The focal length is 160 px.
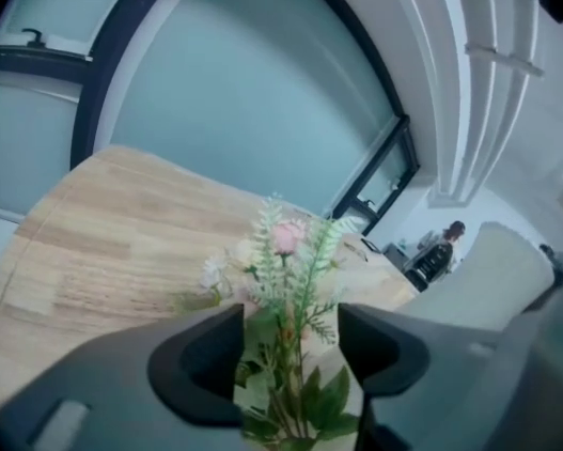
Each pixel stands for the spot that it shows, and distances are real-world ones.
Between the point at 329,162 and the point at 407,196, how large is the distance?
1.381 m

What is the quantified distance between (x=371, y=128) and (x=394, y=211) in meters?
1.213

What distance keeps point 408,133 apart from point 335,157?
85.7 cm

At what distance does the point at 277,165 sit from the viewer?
37.54 inches

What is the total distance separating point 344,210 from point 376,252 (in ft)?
1.812

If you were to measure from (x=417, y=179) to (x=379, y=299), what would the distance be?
6.633 feet

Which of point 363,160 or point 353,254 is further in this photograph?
point 363,160

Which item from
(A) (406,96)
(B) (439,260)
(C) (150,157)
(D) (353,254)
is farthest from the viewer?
(B) (439,260)

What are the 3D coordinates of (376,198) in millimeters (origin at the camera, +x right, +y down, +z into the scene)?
(1134, -334, 1731)

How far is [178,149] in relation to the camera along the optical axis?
26.09 inches

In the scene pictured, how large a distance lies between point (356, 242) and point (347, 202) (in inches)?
23.26

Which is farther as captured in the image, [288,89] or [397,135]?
[397,135]

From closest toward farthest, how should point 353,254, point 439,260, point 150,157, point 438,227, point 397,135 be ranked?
point 150,157 < point 353,254 < point 397,135 < point 439,260 < point 438,227

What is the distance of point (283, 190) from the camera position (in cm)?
109.9

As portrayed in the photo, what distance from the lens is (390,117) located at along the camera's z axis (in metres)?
1.038

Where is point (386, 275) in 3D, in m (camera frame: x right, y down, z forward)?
(0.505, 0.242, 0.669)

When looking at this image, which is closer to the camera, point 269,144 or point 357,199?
point 269,144

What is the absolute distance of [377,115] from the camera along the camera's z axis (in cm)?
98.9

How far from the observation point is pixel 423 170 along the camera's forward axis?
1.563m

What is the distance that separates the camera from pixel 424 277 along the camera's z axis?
135.6cm

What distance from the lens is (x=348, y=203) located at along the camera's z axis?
4.392 feet

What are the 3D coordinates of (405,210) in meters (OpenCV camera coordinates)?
(1.556, -0.204, 1.702)

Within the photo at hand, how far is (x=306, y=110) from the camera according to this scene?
0.794m
